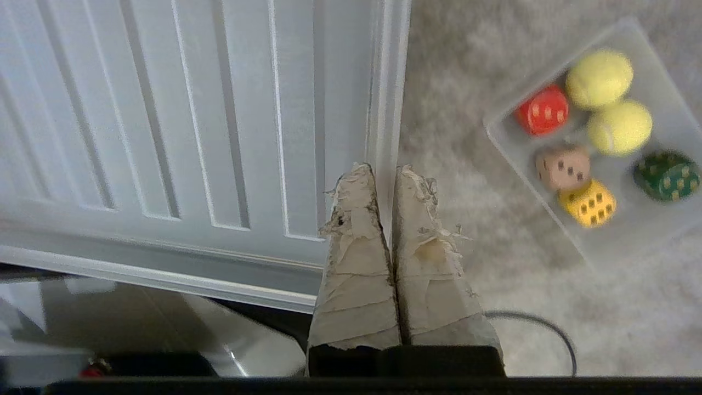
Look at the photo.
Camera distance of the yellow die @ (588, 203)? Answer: 44.8 cm
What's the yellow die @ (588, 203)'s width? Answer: 5.1 cm
